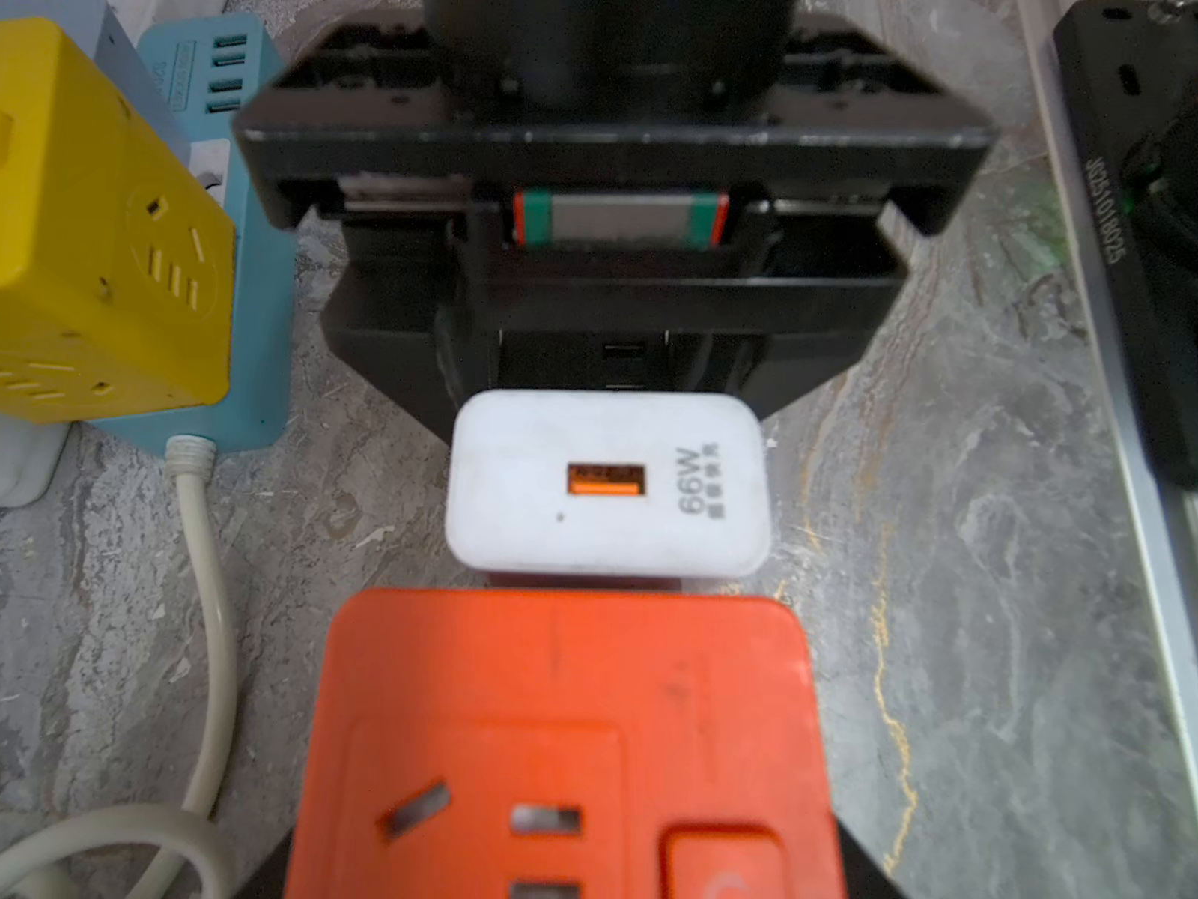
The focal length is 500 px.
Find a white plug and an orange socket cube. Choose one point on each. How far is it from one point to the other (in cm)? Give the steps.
White plug: pixel (608, 482), depth: about 7.5 cm
Orange socket cube: pixel (567, 738), depth: about 5.6 cm
Difference across the image: about 2.7 cm
Depth difference = 7.5 - 5.6 = 1.9 cm
Distance = sqrt(difference across the image^2 + depth difference^2) = sqrt(2.7^2 + 1.9^2) = 3.3 cm
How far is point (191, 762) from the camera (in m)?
0.15
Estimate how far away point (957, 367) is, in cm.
17.5
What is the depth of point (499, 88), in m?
0.07
